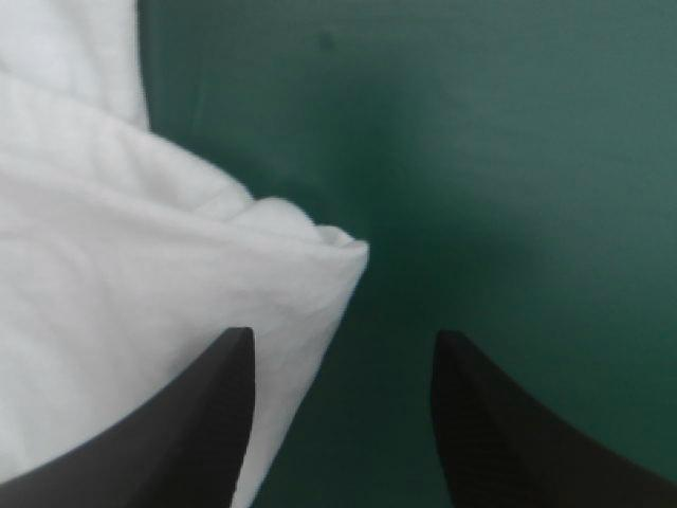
Question: How much farther forward along the tool axis is the T-shirt at (160, 287) than the fingertips in m?
Answer: Around 0.025 metres.

Question: Is the robot's tool lined up with the T-shirt at (160, 287), allowing 0.03 metres of error? Write 1 for yes and 0 for no.
Answer: 0

